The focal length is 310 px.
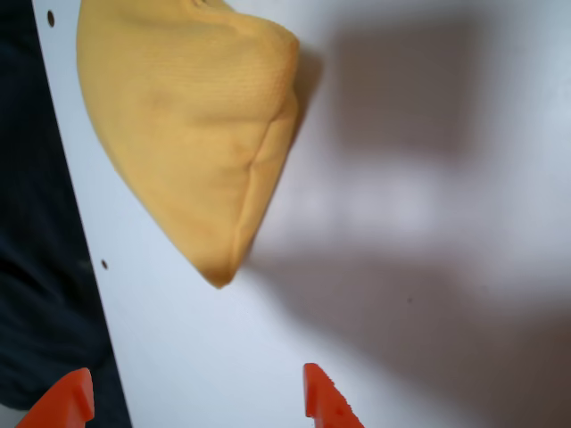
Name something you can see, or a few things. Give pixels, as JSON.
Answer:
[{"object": "bag", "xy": [187, 125]}]

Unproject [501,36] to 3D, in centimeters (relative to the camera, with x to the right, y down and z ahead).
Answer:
(5.8, -4.9, 8.2)

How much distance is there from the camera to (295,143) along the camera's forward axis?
0.408ft

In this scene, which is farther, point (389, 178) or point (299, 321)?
point (299, 321)

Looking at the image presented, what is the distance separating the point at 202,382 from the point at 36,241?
0.302 meters

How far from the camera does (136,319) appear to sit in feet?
0.865

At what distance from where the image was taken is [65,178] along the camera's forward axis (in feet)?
1.173

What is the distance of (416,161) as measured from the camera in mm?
103

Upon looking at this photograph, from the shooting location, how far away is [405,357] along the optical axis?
129 millimetres

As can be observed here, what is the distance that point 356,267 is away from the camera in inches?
5.02

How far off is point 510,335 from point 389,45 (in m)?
0.103

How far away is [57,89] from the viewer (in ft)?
0.697

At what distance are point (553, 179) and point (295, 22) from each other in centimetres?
9.5

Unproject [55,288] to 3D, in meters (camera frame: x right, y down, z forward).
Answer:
(-0.307, 0.095, 0.418)

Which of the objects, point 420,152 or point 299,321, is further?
point 299,321

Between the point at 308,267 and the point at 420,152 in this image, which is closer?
the point at 420,152

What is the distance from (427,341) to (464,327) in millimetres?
15

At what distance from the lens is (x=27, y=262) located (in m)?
0.395
